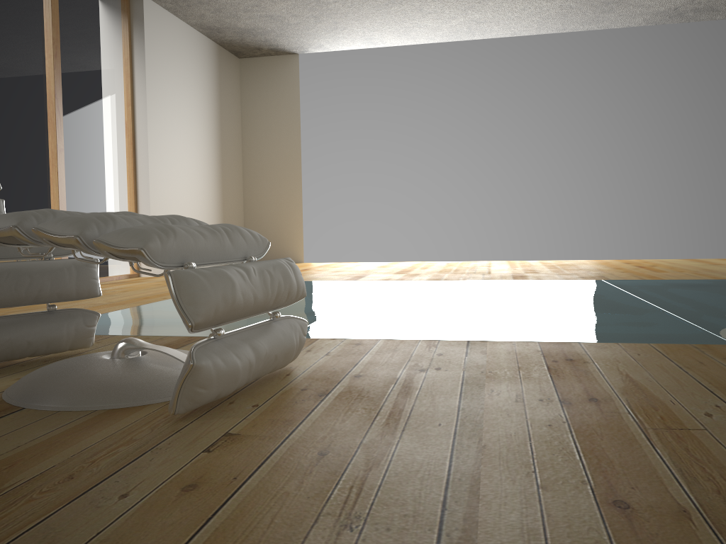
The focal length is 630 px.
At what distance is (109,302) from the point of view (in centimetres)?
351

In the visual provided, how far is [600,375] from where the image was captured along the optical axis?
5.10 ft

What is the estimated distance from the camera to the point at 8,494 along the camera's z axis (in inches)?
35.8

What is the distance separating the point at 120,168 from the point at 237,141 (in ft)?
7.39

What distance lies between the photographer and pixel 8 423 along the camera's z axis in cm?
126

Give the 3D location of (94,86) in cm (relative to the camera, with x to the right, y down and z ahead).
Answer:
(-213, -133, 500)

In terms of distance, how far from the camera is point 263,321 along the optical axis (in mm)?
1581

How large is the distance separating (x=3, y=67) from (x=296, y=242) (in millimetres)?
3863

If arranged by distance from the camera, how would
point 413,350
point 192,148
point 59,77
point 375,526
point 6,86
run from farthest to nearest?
point 192,148
point 59,77
point 6,86
point 413,350
point 375,526

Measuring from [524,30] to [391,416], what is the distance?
6232 mm

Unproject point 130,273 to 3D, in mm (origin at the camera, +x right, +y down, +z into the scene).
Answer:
(-2019, 179, 5447)

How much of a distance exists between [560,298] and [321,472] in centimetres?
250

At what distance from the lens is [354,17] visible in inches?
241

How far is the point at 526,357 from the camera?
179 centimetres

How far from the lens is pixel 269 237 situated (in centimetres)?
751

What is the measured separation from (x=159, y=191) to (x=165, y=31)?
1.50 meters

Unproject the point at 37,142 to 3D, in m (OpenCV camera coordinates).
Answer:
(-2.26, -0.77, 4.36)

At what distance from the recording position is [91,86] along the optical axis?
4950 millimetres

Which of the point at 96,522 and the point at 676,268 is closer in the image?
the point at 96,522

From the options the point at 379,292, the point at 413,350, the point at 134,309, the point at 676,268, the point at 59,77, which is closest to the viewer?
the point at 413,350

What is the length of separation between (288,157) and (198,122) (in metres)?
1.29

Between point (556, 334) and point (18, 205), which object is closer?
point (556, 334)

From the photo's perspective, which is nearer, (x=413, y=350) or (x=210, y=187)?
(x=413, y=350)
